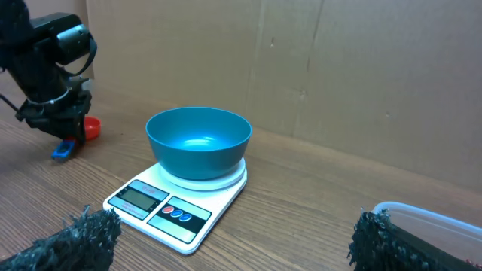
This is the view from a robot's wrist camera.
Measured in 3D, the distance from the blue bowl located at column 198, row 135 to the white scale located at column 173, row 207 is 167 mm.
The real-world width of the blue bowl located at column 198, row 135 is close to 136 mm.
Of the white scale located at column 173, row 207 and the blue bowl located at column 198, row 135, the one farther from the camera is the blue bowl.
